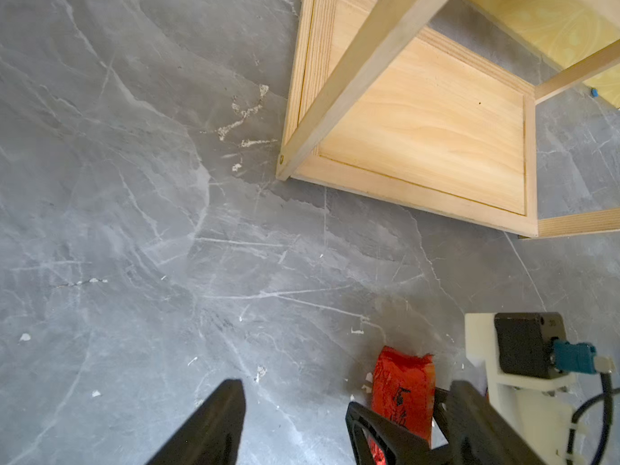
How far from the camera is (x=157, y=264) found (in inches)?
8.72

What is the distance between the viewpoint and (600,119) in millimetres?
443

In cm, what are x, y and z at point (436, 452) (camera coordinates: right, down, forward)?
(7.0, 11.2, 16.1)

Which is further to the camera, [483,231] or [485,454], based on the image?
[483,231]

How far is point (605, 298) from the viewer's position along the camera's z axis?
0.390 m

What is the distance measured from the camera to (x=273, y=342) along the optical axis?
9.46 inches

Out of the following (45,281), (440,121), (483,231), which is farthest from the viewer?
(483,231)

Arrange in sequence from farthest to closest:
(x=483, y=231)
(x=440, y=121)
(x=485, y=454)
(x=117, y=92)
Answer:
(x=483, y=231) → (x=440, y=121) → (x=117, y=92) → (x=485, y=454)

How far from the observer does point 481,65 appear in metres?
0.321

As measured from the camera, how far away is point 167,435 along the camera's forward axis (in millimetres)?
213

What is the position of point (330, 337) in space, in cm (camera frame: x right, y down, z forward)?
(1.9, 8.2, 25.5)

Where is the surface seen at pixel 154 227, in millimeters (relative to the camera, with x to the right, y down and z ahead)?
(-107, -4, 224)

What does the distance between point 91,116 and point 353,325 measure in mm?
242

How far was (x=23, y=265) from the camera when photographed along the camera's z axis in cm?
20.0

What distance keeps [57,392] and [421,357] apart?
0.884 ft

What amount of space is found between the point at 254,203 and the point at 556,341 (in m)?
0.215

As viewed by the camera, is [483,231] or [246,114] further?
[483,231]

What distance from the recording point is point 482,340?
0.170 m

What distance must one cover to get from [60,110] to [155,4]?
101 mm

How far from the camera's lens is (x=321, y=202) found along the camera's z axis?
266mm

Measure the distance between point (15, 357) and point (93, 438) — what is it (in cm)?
6.3

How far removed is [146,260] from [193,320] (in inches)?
1.97

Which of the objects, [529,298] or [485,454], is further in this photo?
[529,298]
